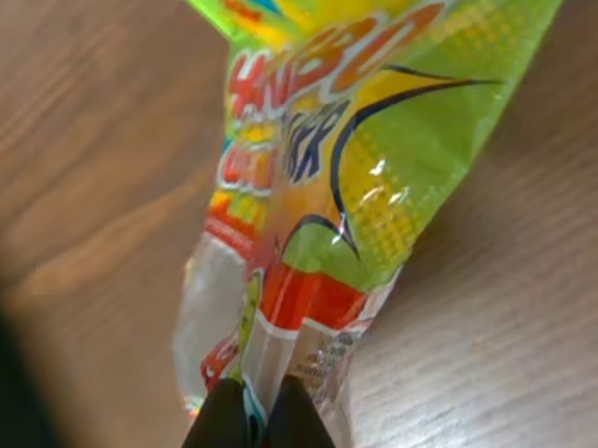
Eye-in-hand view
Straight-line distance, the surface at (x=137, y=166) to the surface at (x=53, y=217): 5.2 centimetres.
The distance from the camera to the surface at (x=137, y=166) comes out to 22.7 centimetres.
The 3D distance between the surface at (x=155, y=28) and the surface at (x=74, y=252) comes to 10.5 centimetres.
